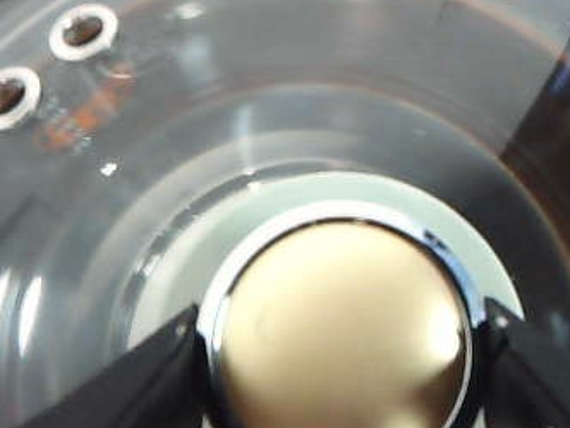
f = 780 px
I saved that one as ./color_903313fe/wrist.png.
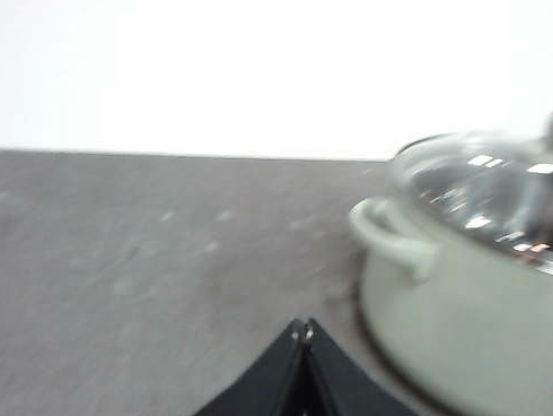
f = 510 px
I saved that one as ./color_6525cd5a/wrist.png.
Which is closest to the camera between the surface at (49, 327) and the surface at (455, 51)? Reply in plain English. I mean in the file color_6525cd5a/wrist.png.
Between the surface at (49, 327) and the surface at (455, 51), the lens is nearest to the surface at (49, 327).
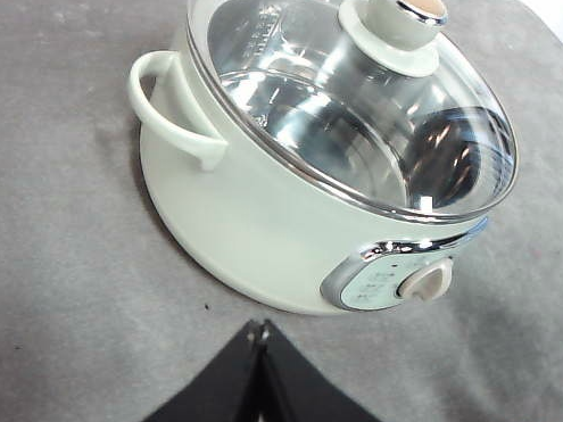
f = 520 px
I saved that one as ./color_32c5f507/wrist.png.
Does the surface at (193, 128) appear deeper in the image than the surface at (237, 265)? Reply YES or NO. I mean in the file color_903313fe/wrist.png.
YES
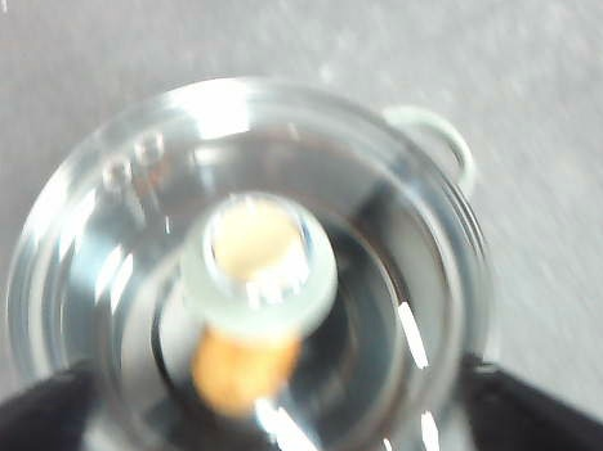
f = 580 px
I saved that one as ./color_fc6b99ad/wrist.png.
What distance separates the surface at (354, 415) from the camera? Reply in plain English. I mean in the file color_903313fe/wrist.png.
The image puts the surface at (354, 415) at a depth of 4.3 inches.
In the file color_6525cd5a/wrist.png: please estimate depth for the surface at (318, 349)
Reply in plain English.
Along the camera's viewing axis, the surface at (318, 349) is 4.3 inches out.
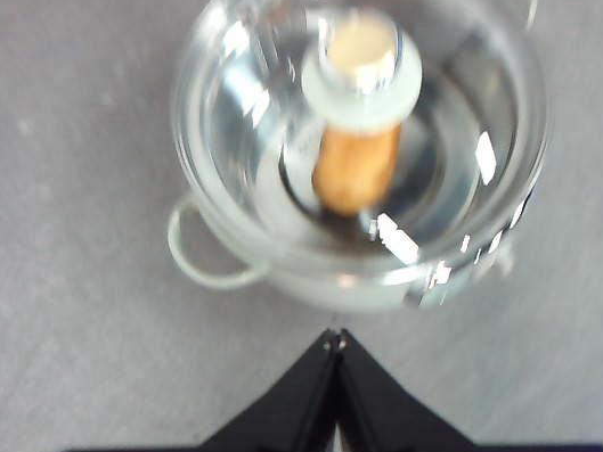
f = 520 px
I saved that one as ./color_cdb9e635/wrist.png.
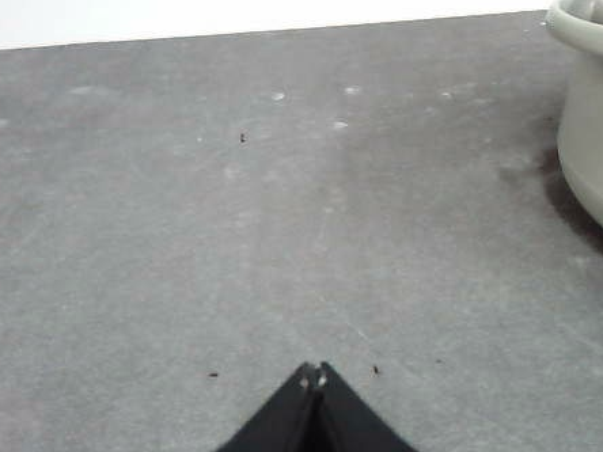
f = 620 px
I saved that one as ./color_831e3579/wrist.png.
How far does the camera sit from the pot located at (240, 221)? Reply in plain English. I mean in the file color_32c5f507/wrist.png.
From the look of it, the pot located at (240, 221) is 11.9 inches from the camera.
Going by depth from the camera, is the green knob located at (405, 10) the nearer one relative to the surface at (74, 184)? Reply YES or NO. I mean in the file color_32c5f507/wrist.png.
YES
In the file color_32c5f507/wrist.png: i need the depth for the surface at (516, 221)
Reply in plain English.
The surface at (516, 221) is at a depth of 22.8 inches.
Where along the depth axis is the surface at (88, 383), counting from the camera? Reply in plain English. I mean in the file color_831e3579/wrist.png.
Looking through the camera, the surface at (88, 383) is about 10.9 inches away.
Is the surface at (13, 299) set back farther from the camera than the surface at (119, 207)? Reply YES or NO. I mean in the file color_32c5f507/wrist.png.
NO
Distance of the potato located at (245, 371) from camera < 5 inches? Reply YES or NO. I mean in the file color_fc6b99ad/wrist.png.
NO
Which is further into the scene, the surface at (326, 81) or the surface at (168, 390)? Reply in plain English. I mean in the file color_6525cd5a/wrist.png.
From the camera's viewpoint, the farther of the surface at (326, 81) and the surface at (168, 390) is the surface at (326, 81).
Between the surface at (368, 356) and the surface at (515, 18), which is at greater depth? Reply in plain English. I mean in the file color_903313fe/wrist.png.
In terms of distance to the camera, between the surface at (368, 356) and the surface at (515, 18) the larger belongs to the surface at (515, 18).
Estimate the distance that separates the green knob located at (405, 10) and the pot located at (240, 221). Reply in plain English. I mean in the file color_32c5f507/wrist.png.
The real-world distance between the green knob located at (405, 10) and the pot located at (240, 221) is approximately 5.8 inches.
